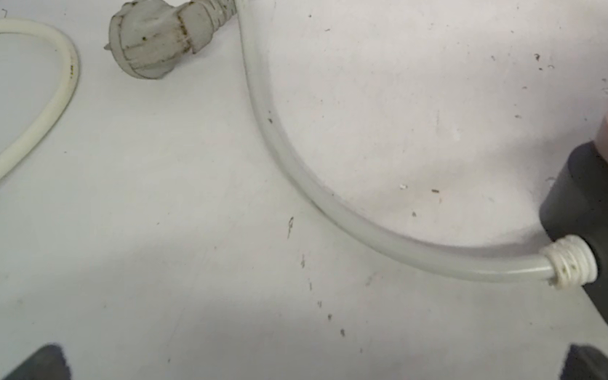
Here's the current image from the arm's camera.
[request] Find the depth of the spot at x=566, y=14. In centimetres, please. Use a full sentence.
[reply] The z-distance from the camera to the spot at x=566, y=14 is 21.9 centimetres.
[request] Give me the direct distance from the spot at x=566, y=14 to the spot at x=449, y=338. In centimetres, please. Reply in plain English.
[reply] Straight-line distance, the spot at x=566, y=14 to the spot at x=449, y=338: 15.6 centimetres.
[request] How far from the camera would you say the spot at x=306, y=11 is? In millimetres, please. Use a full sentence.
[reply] The range from the camera to the spot at x=306, y=11 is 240 millimetres.
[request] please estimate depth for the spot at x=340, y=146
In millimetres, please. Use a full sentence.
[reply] From the lens, the spot at x=340, y=146 is about 199 millimetres away.
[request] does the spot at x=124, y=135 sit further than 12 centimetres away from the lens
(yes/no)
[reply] yes
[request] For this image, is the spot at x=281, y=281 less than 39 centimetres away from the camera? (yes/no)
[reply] yes
